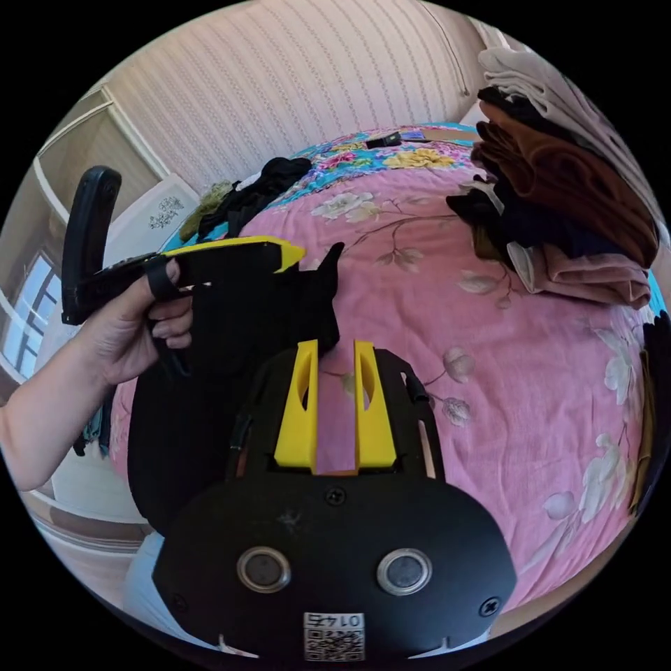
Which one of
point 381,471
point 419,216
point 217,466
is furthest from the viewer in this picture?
point 419,216

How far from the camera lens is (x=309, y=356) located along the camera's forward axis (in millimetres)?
100

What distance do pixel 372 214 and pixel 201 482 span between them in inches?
18.21

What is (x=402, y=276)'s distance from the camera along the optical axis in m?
0.213

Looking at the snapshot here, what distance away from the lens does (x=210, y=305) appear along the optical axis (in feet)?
1.041

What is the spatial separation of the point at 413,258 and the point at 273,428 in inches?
9.30

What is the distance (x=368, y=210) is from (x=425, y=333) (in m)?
0.246

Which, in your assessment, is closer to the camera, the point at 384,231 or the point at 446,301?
the point at 446,301

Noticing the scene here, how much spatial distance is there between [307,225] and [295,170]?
1.457 ft

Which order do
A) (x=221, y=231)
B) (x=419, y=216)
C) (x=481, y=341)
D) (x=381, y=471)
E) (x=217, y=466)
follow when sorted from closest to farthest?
(x=381, y=471), (x=481, y=341), (x=217, y=466), (x=419, y=216), (x=221, y=231)

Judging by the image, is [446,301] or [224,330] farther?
[224,330]

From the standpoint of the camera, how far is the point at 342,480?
48 mm

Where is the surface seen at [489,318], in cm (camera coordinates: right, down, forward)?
(14.9, -2.4, 15.6)

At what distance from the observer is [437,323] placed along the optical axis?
0.173 m

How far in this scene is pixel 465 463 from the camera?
11.2cm

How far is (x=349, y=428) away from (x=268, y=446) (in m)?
0.107

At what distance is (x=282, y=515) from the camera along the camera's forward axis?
0.126ft

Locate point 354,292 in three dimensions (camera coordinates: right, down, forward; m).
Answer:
(0.021, -0.059, 0.224)

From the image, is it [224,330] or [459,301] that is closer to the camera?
[459,301]

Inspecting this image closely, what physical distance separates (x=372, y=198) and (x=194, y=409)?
0.458 m

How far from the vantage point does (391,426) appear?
0.068 meters

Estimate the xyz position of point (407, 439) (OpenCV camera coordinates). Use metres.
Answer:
(0.026, 0.035, 0.063)

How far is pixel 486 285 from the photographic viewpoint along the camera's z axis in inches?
6.77
